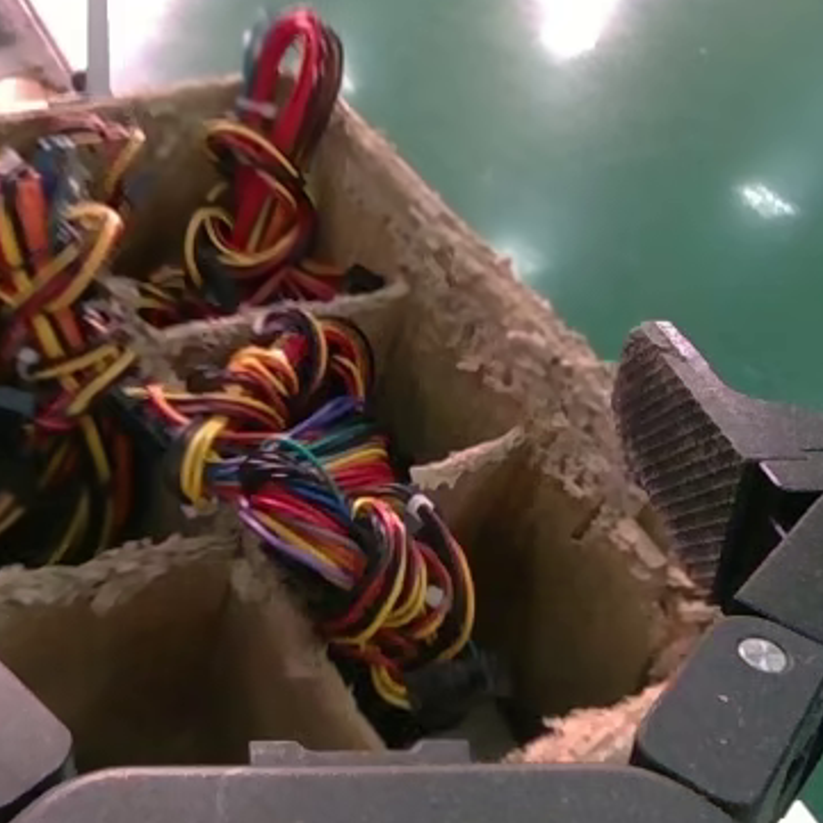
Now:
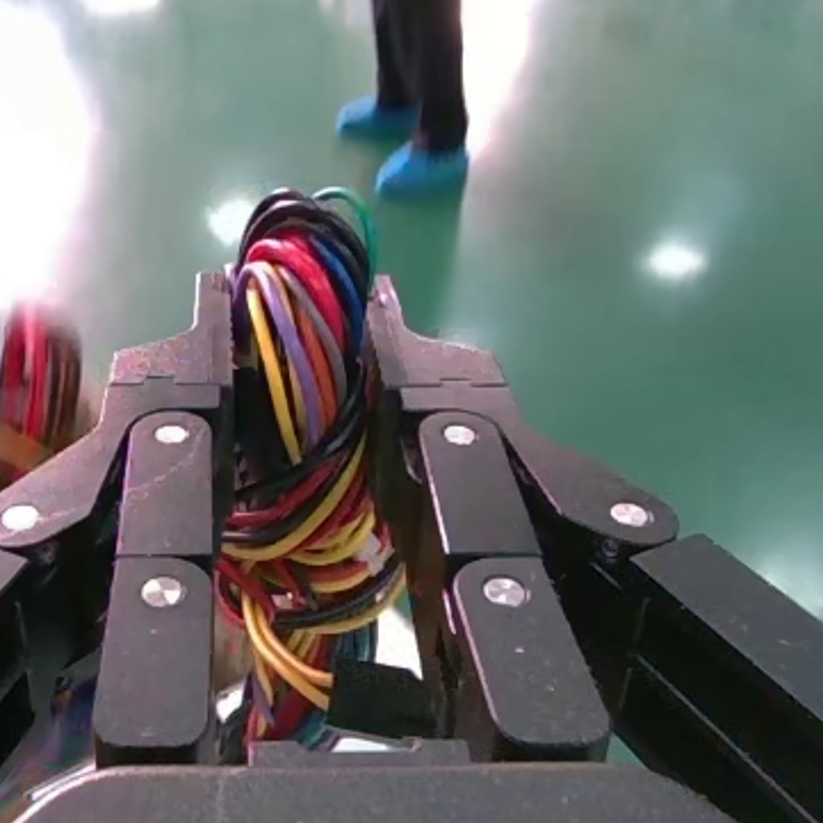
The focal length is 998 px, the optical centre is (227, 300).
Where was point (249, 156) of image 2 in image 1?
out of view
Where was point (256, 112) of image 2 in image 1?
out of view
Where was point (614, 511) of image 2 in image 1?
on the gripper
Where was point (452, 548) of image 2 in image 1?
on the gripper
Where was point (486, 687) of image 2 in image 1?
on the gripper
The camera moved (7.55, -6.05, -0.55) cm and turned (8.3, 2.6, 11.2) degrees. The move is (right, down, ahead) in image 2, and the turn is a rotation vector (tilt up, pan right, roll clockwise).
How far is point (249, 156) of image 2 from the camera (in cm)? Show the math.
Match in image 1: out of view, so can't triangulate
Estimated depth ≈ 251.9 cm
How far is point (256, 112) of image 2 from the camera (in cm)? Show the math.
Match in image 1: out of view, so can't triangulate
Estimated depth ≈ 272.9 cm
